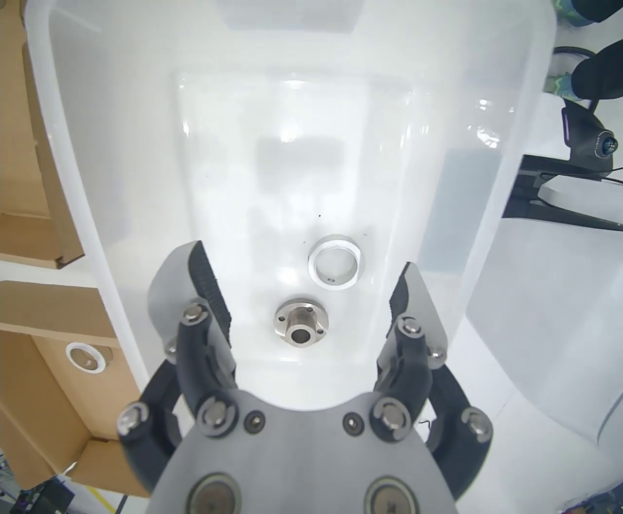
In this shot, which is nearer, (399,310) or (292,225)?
(399,310)

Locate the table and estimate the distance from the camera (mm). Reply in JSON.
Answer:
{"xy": [513, 324], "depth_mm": 218}

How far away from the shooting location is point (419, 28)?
0.145 metres

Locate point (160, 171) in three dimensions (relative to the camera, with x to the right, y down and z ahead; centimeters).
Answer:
(-11.8, -7.3, 18.7)

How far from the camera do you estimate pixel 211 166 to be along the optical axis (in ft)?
0.606

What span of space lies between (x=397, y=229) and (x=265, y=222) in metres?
0.115

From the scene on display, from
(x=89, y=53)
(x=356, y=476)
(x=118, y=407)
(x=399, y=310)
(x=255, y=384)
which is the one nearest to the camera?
(x=356, y=476)

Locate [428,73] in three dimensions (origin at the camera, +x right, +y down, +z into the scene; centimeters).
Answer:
(8.7, -13.1, 15.5)

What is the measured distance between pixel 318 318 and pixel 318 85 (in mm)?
193

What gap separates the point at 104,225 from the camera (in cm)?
20.4

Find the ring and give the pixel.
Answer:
[336,263]

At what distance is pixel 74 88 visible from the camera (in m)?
0.158

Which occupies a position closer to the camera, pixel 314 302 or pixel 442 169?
pixel 442 169

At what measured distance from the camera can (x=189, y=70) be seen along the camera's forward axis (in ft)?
0.521

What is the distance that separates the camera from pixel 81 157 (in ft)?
0.586

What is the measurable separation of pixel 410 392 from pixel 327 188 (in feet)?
0.513

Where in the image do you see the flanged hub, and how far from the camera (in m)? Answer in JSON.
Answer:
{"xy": [301, 329], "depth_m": 0.222}

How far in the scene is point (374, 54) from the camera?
0.153 metres

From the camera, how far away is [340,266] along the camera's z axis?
0.705 ft
